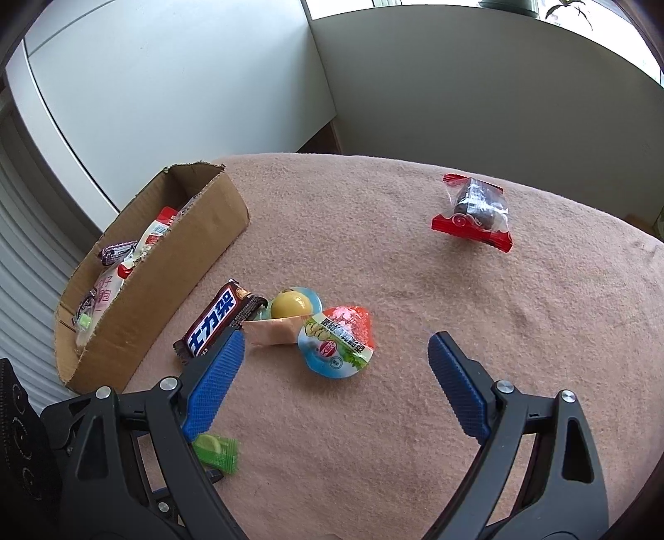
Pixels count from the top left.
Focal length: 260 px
How far away does the dark chocolate bar at (218,322) sit from the point where this was shot? Reply in plain English. The depth is 15.7 centimeters.
If I'm looking through this camera, how far away is the red-ended cake packet at (475,212)? Reply in plain English. Close to 14.0 centimeters.
The grey wall at (477,96): less than 20 centimeters from camera? No.
So is the white panel at (165,91) further from the camera than 20 centimeters, would you say? Yes.
Can you tell how far the peach wrapper at (273,330) is from the camera? Reply in plain English. 14.8 centimeters, roughly.
